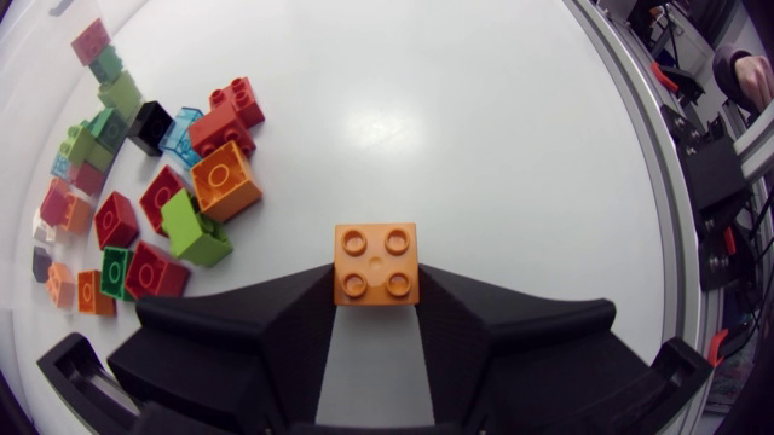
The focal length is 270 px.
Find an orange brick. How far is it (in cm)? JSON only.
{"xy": [375, 251], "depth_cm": 10.1}
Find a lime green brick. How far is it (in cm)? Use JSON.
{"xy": [200, 243], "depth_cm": 11.0}
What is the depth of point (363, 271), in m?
0.099
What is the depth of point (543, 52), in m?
0.197
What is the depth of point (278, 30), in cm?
21.3
